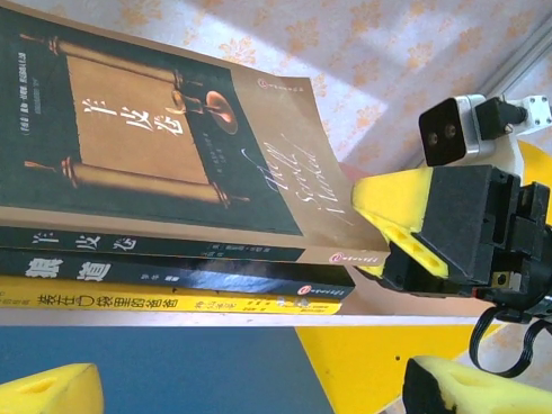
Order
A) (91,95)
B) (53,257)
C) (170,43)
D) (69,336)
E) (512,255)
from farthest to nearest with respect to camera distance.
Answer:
(170,43)
(69,336)
(512,255)
(91,95)
(53,257)

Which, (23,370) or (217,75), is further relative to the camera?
(23,370)

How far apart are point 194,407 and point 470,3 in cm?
67.9

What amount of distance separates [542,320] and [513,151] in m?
0.109

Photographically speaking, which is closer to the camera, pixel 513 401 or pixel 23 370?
pixel 513 401

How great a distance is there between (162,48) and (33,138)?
0.131m

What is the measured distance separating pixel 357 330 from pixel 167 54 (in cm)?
45.1

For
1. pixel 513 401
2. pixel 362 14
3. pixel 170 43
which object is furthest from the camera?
pixel 362 14

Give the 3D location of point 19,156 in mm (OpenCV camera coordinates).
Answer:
(-93, -18, 155)

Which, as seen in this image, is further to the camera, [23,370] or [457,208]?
[23,370]

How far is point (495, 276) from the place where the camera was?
237 mm

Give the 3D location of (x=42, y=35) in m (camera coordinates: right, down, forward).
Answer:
(-0.116, -0.085, 0.214)

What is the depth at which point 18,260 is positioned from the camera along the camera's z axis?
147 mm

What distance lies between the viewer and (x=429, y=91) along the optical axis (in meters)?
0.792

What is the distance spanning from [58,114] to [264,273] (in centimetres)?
11.8

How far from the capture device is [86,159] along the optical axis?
176 mm

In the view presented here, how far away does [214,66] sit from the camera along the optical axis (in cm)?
29.3

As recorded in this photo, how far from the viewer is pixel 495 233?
0.759ft

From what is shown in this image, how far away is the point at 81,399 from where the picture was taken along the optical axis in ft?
0.257

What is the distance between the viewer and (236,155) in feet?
0.782

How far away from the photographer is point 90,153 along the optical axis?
179mm

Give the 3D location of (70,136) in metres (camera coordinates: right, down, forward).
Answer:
(-0.085, -0.029, 0.178)

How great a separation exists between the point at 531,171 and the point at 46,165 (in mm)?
444
